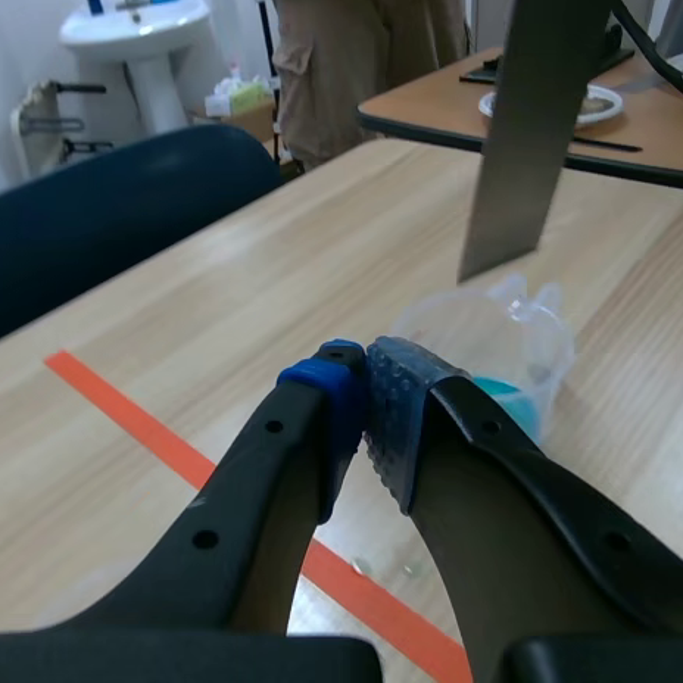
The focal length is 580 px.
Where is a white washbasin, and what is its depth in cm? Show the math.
Position in the image: (149, 31)
Endpoints: (64, 44), (208, 15)
Apparent size = √((208 − 64)² + (44 − 15)²) = 147 px
Physical size ≈ 55.7 cm
Distance = focal length × physical size / apparent size = 580 × 55.7 / 147 = 219.8 cm
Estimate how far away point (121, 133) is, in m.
2.59
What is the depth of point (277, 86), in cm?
219.2
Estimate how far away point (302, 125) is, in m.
1.20
